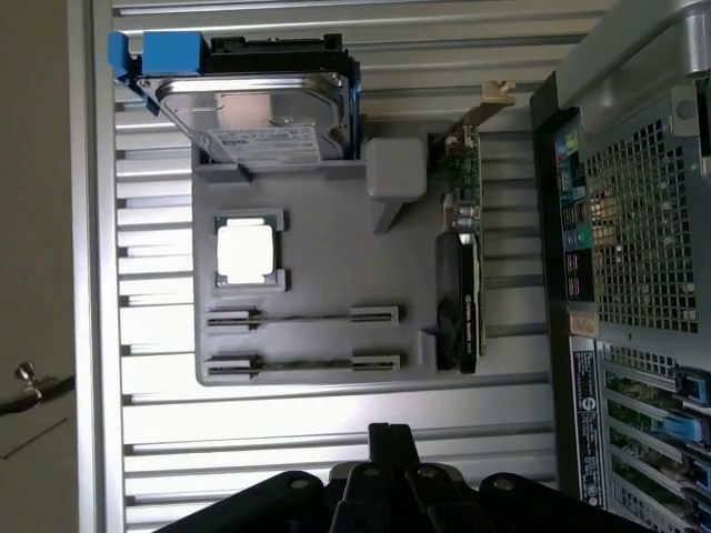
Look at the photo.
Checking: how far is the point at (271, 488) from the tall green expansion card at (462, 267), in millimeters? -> 202
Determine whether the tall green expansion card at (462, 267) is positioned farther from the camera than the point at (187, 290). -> No
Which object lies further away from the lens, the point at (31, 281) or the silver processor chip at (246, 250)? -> point at (31, 281)
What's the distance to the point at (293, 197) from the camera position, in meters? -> 0.349
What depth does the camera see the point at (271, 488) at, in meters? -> 0.099
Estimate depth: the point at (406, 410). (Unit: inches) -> 13.8
